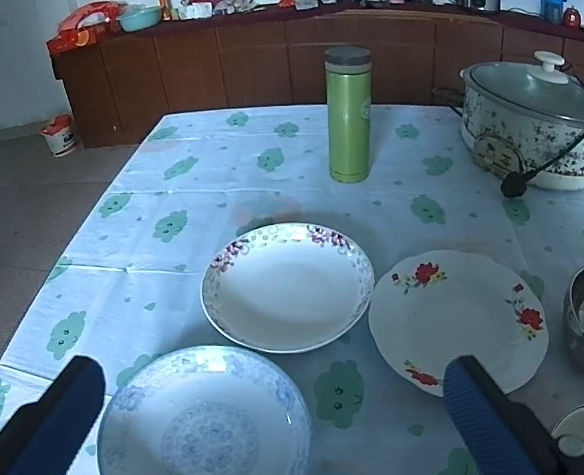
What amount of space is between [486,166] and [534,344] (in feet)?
1.10

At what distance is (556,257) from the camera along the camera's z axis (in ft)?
1.41

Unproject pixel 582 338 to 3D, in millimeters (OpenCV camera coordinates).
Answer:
(255, 86, 283)

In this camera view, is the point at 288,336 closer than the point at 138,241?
Yes

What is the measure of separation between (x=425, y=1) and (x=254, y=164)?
80.69 inches

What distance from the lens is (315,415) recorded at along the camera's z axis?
32.0 cm

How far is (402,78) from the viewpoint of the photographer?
2118 mm

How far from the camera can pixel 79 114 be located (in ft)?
8.27

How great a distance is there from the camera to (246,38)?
2096 mm

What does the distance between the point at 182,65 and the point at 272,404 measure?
2332 millimetres

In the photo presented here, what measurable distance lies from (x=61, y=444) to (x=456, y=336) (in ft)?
1.19

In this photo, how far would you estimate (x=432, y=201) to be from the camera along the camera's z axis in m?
0.53

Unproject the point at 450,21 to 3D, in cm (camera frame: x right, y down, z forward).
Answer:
(86.1, -115.3, 185.9)

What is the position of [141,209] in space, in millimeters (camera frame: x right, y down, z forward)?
(-221, -42, 573)

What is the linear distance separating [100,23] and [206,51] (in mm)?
775

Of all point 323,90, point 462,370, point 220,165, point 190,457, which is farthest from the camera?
point 323,90

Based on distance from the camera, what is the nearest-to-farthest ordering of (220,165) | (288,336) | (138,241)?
(288,336) < (138,241) < (220,165)

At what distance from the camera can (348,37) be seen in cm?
202.2

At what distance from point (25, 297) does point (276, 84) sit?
1758 millimetres

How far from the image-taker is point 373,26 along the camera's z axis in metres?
1.96

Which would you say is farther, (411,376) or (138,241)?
(138,241)

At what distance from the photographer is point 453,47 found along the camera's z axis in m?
1.95

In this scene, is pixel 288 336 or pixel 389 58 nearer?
pixel 288 336
